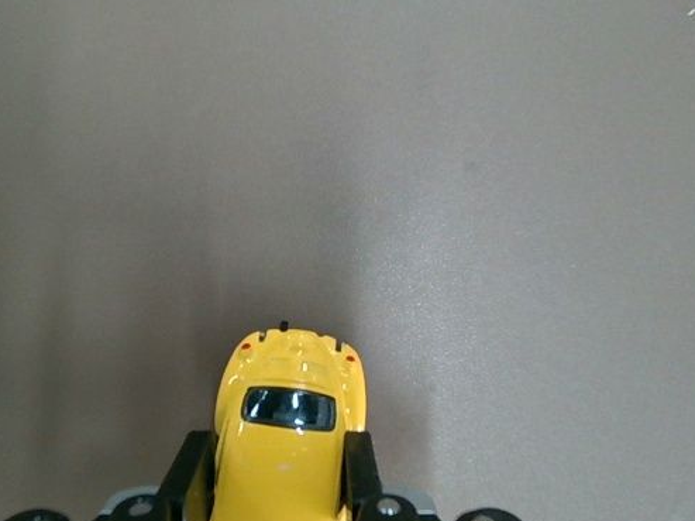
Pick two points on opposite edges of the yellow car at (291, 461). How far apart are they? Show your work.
Physical size ≈ 3.3 cm
Edge pixels: (216, 452), (340, 467)
Apparent size = √((340 - 216)² + (467 - 452)²) = 125 px
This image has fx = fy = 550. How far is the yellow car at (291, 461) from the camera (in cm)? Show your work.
Distance from the camera = focal length × physical size / apparent size = 550 × 3.3 / 125 = 14.5 cm
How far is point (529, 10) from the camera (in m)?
0.19
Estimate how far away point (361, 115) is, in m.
0.19
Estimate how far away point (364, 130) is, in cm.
18.9
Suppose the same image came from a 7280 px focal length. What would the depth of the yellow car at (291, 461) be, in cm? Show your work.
Distance from the camera = focal length × physical size / apparent size = 7280 × 3.3 / 125 = 192.2 cm
